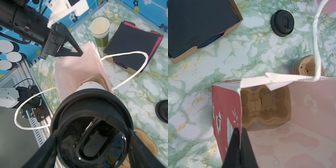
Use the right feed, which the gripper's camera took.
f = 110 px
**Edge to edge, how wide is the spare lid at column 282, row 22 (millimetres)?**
I'd estimate 89 mm.

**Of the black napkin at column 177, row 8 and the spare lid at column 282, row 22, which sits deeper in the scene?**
The spare lid, I'd say.

